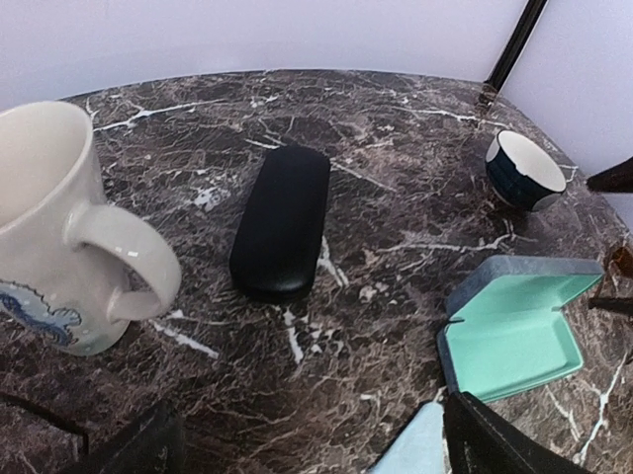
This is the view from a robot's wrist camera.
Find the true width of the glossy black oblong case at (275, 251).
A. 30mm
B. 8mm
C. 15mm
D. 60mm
D
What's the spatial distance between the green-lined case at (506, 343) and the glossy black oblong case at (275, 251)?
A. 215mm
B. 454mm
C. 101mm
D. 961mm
A
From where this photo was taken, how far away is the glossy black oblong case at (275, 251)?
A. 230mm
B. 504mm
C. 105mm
A
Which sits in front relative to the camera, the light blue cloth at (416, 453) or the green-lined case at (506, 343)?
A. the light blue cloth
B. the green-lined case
A
